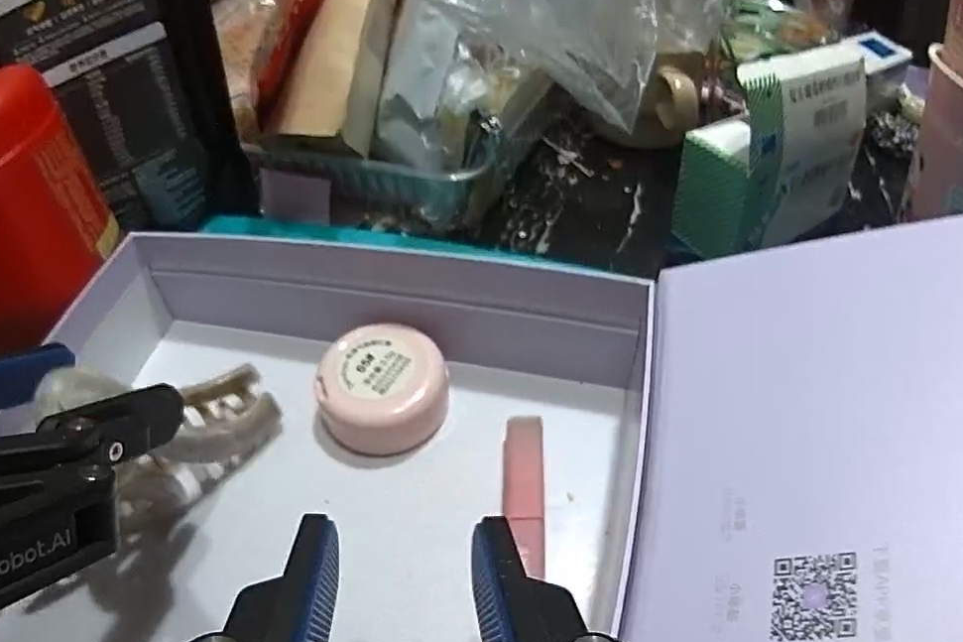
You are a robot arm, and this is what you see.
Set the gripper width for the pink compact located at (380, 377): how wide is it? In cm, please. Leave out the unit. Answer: 4.9
